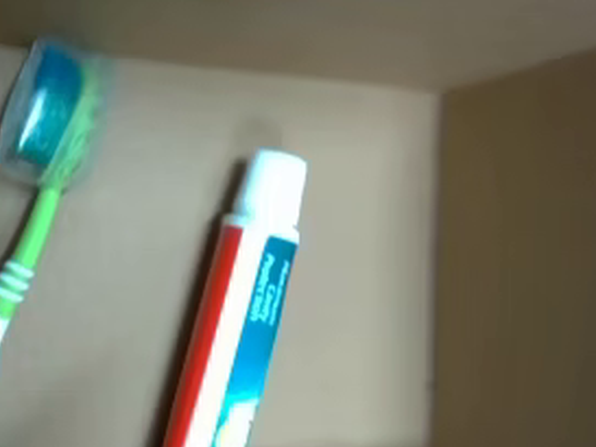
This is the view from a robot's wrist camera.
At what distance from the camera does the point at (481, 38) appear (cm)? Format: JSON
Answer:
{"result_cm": 18.2}
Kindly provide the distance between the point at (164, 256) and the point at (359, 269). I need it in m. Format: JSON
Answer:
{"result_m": 0.063}
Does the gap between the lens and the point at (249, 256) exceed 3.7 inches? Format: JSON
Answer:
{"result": true}
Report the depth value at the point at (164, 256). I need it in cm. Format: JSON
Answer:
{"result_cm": 20.0}
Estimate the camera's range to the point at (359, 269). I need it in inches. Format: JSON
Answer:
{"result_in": 9.0}
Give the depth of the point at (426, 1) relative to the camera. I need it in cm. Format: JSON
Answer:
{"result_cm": 15.4}
